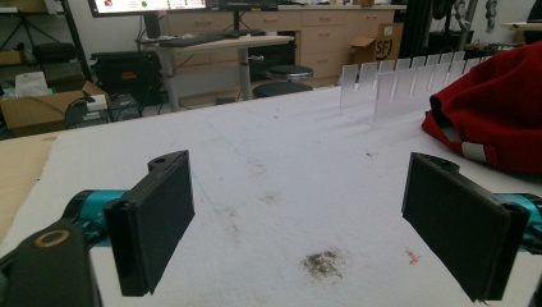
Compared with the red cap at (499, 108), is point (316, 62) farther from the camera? yes
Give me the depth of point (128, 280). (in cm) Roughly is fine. around 7 cm
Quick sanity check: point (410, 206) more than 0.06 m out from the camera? yes
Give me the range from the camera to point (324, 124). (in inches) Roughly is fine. around 16 in
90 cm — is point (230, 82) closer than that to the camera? no
